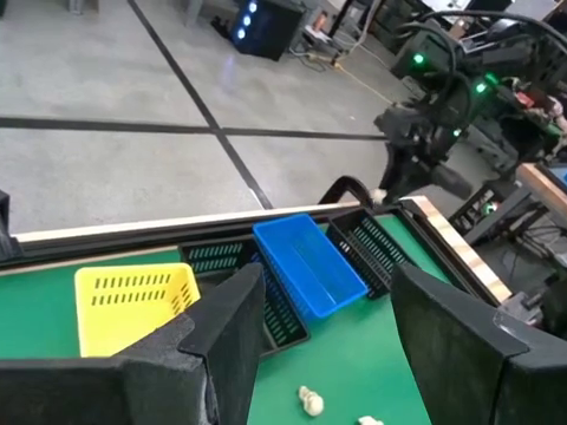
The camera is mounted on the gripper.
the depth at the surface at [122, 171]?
Approximately 1.771 meters.
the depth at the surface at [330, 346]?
Approximately 0.515 meters.
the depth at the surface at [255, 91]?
Approximately 3.112 meters.
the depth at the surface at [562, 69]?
Approximately 0.443 meters.
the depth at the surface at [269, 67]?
Approximately 3.619 meters.
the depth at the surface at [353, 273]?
Approximately 0.552 meters.
